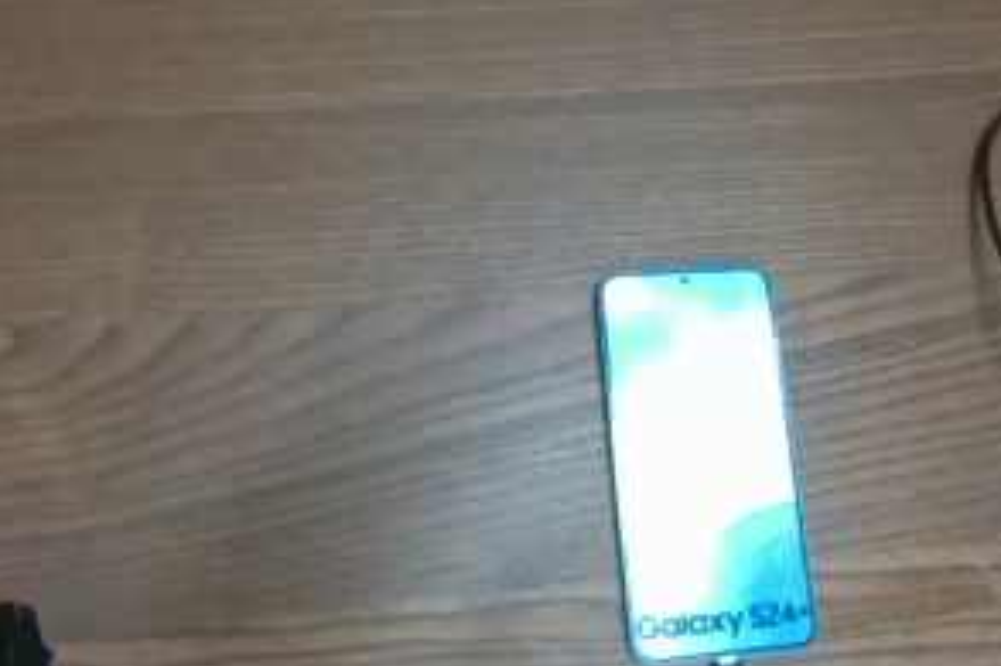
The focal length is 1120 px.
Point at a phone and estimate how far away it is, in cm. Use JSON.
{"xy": [705, 479], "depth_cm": 45.3}
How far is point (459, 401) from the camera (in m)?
0.455
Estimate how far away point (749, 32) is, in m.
0.523
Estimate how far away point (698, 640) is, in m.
0.435
